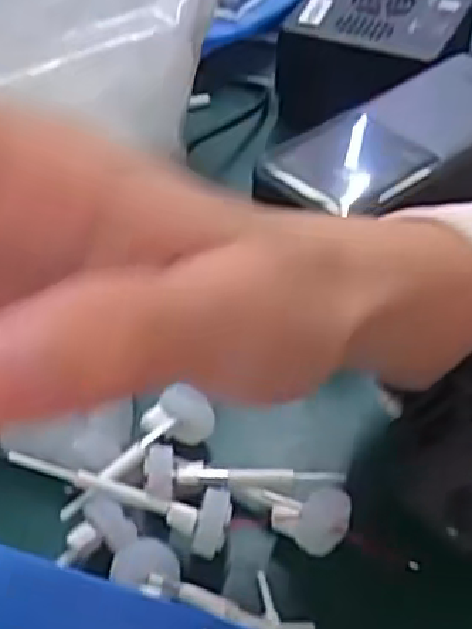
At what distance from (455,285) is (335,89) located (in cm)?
23.7

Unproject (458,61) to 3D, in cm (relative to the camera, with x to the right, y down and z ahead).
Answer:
(9.7, -11.0, 39.9)

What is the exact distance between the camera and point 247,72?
479 mm

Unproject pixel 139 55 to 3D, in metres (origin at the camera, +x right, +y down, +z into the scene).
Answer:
(-0.037, -0.098, 0.343)

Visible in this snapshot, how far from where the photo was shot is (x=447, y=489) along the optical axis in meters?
0.23

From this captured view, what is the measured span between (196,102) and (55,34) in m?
0.11

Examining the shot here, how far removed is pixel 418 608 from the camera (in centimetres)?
25.2

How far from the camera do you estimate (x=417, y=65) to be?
1.318 feet

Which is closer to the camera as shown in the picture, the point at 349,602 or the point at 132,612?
the point at 132,612

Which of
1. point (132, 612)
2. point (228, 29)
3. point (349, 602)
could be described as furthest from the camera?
point (228, 29)

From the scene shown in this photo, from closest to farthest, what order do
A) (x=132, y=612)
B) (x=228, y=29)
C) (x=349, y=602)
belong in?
1. (x=132, y=612)
2. (x=349, y=602)
3. (x=228, y=29)

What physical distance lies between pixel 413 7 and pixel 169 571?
30.1 centimetres

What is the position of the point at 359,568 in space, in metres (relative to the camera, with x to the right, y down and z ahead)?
(0.037, 0.077, 0.263)

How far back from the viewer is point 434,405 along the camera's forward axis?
0.806 feet

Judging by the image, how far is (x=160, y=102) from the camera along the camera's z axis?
34.8cm

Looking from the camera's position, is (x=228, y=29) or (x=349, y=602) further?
(x=228, y=29)

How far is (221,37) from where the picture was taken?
0.47 m

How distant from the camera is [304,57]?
42.3cm

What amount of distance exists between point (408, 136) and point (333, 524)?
16.3 centimetres

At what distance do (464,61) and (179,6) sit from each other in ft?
0.42

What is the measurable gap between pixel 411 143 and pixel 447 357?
141mm

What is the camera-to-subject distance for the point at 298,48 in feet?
1.39
